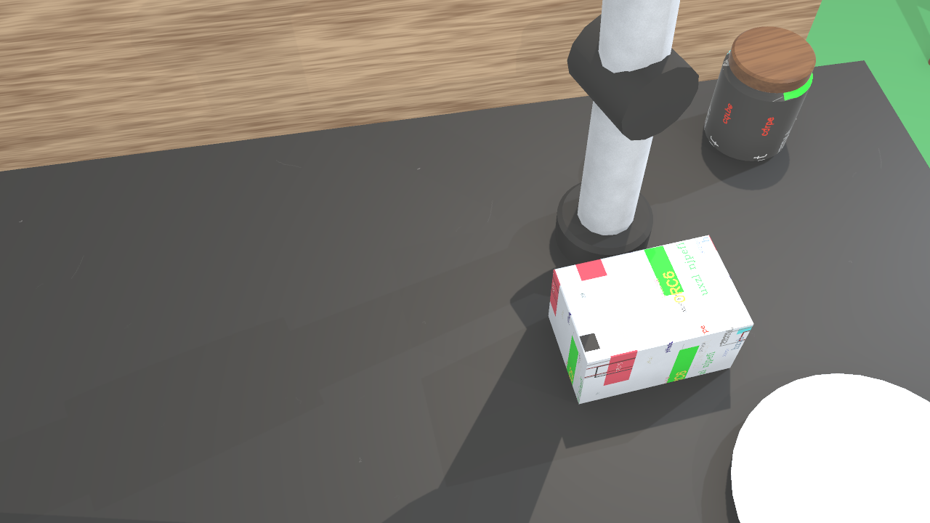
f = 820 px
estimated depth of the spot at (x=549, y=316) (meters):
0.66
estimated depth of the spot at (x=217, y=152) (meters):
0.78
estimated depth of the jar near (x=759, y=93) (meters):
0.68
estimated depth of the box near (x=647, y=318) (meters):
0.58
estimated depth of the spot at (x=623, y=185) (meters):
0.62
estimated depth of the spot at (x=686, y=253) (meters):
0.61
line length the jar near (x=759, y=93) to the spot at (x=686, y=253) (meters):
0.17
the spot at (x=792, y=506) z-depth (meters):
0.57
